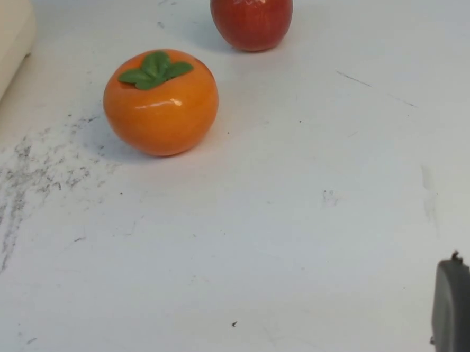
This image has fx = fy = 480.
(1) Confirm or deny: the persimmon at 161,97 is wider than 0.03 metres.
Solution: Yep
